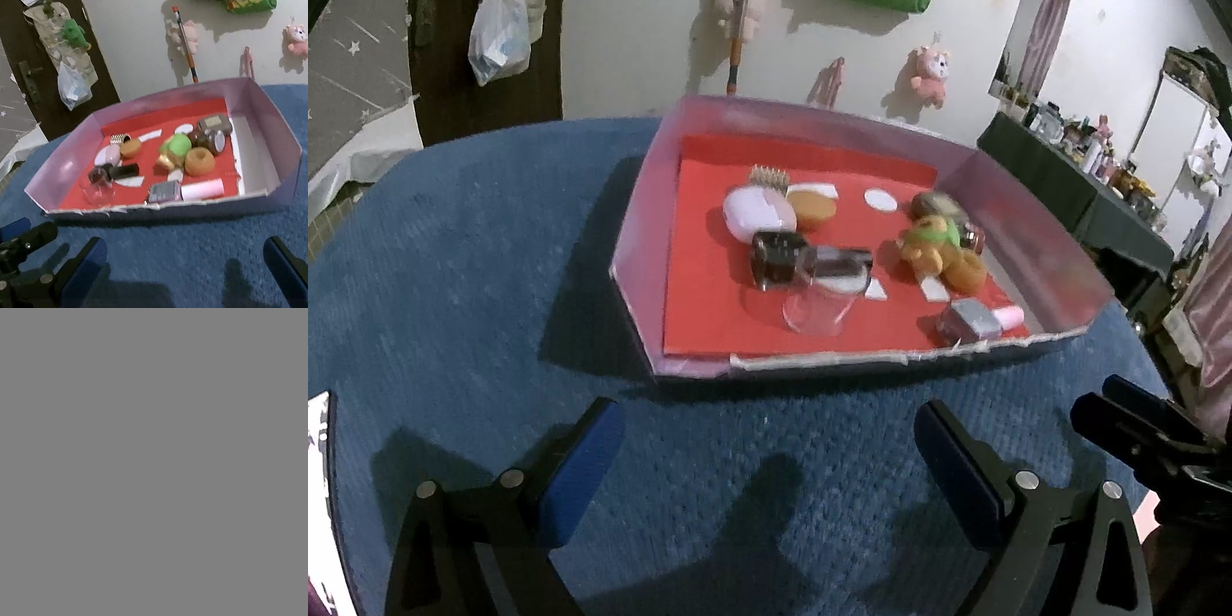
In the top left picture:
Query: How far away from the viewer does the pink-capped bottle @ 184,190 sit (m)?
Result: 0.179
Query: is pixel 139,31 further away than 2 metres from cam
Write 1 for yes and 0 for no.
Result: 0
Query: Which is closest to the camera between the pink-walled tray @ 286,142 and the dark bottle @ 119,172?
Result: pink-walled tray
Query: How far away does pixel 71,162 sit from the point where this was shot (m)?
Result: 0.313
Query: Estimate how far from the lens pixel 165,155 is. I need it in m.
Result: 0.229
